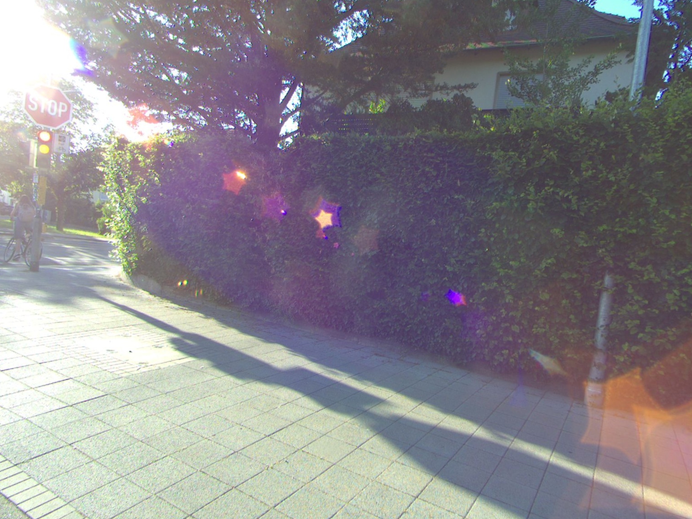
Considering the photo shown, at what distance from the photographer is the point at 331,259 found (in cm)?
645

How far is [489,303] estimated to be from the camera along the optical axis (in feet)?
17.3

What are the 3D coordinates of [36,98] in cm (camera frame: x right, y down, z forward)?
(-675, -339, 1021)

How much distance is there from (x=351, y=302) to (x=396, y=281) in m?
0.80

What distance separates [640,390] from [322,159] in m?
4.78

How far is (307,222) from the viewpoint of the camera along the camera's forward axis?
6.69 m

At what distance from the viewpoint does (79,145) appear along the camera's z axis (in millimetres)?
36252

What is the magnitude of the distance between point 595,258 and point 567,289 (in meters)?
0.42

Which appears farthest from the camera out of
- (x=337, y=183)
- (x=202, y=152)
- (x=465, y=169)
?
(x=202, y=152)

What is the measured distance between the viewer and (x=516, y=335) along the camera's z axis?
16.8 ft

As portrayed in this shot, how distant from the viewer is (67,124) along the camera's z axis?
34.6 feet

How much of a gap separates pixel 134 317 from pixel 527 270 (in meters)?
5.55

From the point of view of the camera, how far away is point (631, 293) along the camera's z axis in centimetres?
439

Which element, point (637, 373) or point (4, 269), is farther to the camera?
point (4, 269)

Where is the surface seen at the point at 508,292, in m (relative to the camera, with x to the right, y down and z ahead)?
(1.90, 0.37, 5.10)

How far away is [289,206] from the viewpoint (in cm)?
681

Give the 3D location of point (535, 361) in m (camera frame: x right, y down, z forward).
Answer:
(2.17, 1.13, 4.98)

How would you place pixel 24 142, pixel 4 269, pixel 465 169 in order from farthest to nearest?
pixel 24 142, pixel 4 269, pixel 465 169

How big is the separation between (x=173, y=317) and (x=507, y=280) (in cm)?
493

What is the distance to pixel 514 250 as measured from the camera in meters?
5.11

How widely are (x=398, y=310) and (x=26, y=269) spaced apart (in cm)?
1053

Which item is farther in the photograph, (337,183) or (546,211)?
(337,183)

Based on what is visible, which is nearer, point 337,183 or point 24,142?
point 337,183
